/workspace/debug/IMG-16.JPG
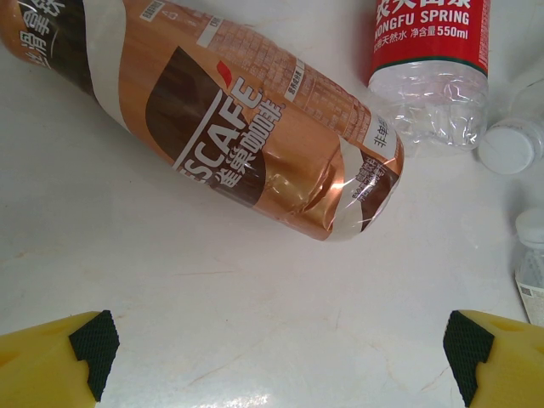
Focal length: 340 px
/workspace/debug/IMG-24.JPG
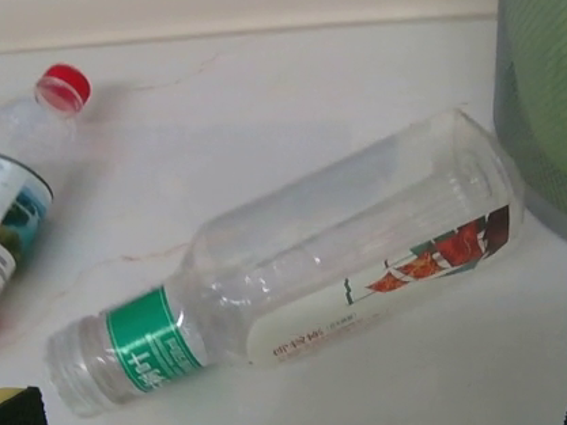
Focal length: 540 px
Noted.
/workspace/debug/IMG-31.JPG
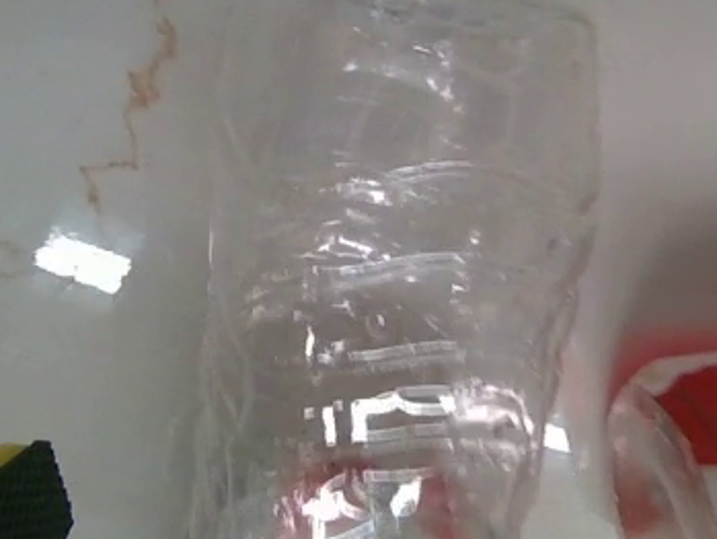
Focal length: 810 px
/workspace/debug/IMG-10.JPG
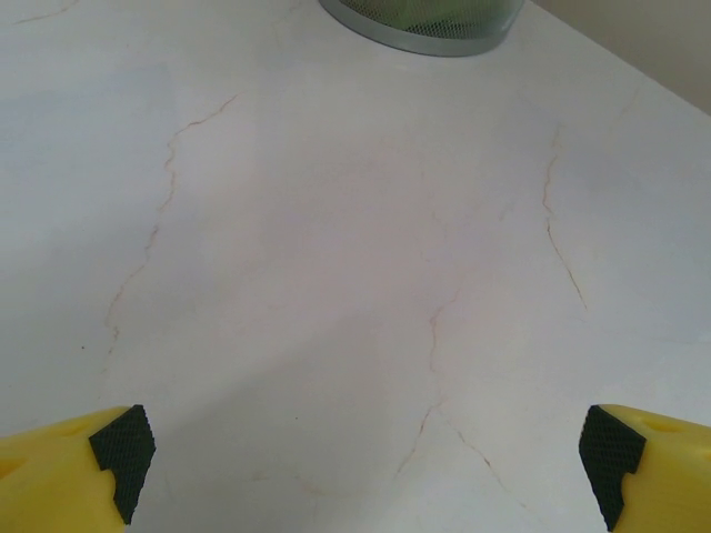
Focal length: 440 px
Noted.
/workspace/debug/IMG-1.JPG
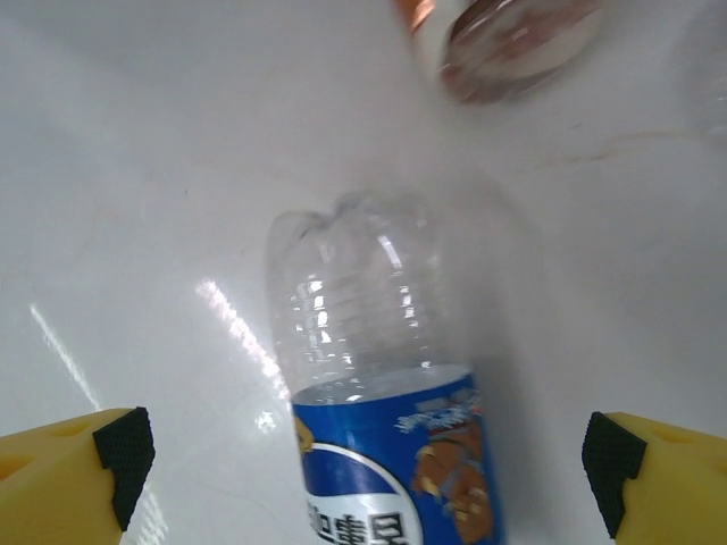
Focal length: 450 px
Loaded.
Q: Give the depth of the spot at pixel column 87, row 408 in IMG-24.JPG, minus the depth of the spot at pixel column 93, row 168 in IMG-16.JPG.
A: 8.7cm.
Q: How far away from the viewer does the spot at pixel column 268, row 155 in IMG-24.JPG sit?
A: 33.8cm.
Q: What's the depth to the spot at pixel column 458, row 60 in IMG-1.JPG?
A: 13.8cm.
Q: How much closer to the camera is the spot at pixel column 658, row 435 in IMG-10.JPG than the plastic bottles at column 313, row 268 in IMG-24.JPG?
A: 13.0cm.
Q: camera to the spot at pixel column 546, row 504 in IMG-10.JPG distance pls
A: 19.9cm.
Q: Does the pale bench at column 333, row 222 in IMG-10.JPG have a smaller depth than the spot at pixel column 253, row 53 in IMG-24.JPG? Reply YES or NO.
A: YES.
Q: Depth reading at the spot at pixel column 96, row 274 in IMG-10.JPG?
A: 22.5cm.
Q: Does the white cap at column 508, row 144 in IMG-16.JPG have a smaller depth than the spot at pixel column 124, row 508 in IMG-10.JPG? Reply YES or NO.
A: NO.
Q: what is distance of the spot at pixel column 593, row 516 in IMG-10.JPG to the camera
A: 19.9cm.
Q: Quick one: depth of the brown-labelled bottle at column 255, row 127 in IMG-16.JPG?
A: 10.5cm.
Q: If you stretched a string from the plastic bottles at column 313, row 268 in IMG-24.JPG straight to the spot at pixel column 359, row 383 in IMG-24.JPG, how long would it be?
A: 6.1cm.
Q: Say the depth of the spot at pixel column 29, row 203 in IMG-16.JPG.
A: 11.9cm.
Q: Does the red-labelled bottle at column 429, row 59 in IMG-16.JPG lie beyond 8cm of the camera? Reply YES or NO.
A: YES.
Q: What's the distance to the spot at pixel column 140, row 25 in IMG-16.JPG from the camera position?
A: 9.7cm.
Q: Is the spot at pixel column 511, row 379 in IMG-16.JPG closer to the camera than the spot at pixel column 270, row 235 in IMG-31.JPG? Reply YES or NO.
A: YES.
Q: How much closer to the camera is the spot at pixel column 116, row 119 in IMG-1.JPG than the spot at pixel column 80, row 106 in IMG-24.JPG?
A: 14.6cm.
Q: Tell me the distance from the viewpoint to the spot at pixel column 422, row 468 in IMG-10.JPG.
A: 19.9cm.
